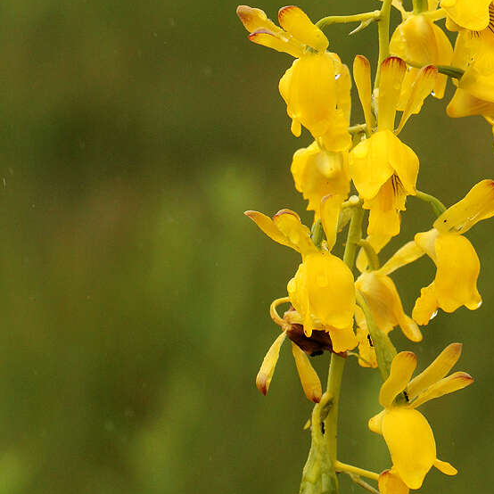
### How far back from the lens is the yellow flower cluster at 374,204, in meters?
About 0.288 m

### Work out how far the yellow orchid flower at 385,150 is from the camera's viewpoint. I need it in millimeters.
About 281 mm

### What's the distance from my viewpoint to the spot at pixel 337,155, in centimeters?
About 28.8 cm

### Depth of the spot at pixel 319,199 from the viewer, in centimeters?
About 28.8 cm

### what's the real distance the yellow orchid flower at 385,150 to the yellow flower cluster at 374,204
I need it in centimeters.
About 1.2 cm

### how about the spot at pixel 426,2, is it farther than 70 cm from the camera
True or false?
False

